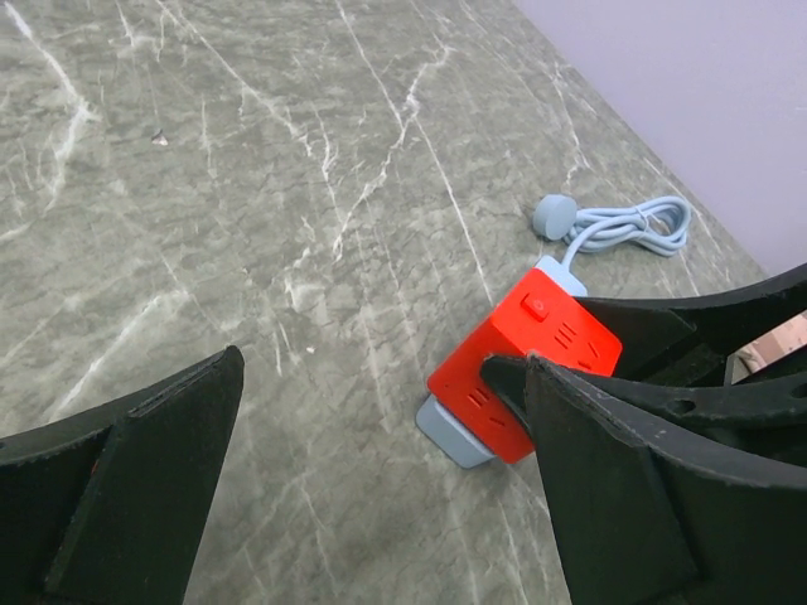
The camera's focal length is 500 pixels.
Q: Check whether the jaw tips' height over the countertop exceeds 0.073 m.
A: yes
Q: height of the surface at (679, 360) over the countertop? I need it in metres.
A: approximately 0.099 m
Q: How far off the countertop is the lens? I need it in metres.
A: approximately 0.227 m
